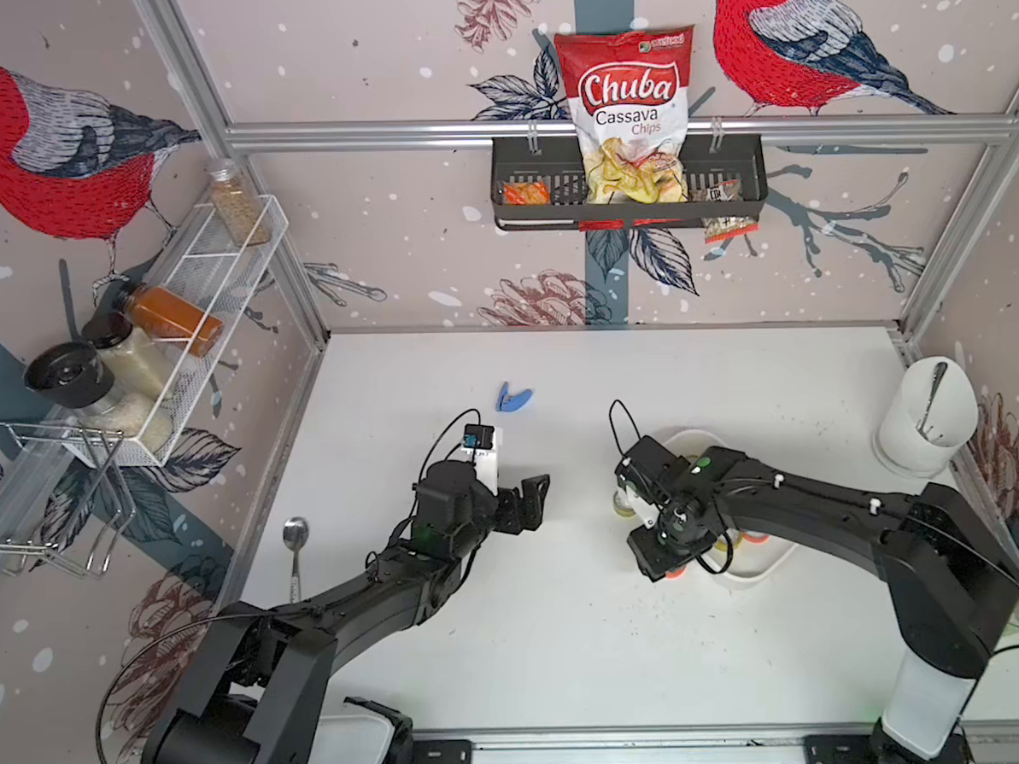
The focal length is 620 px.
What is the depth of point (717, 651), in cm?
84.5
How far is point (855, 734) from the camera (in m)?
0.766
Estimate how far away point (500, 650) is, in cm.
84.6
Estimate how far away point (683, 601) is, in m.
0.885
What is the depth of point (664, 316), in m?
1.253
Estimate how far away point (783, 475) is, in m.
0.593
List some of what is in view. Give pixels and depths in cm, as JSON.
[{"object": "blue tape dispenser", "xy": [508, 401], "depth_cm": 109.2}, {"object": "spoon in holder cup", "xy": [938, 376], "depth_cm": 96.4}, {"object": "white utensil holder cup", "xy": [929, 419], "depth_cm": 97.6}]
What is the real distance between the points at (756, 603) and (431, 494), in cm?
49.8
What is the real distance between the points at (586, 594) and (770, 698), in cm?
28.0
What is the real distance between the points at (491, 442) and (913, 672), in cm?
51.4
